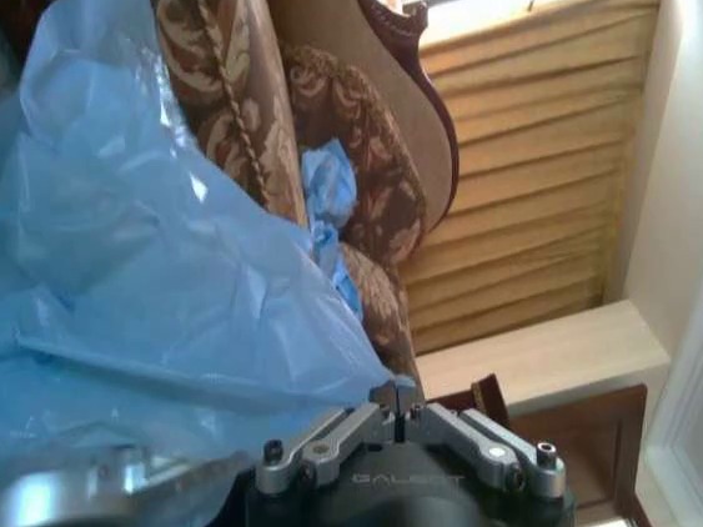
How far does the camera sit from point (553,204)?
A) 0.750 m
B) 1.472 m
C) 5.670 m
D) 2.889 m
D
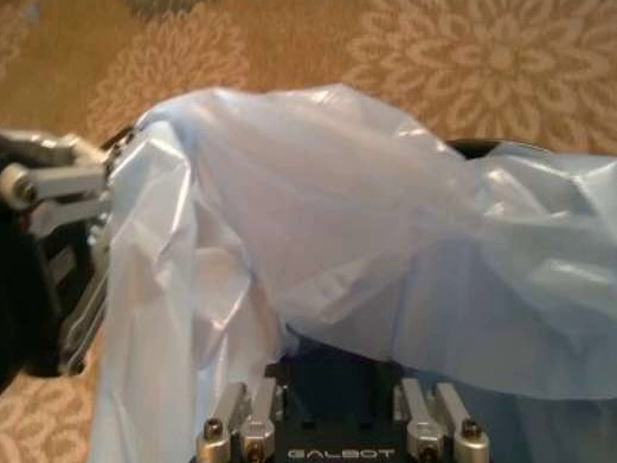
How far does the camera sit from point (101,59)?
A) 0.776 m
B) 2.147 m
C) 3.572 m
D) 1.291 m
A
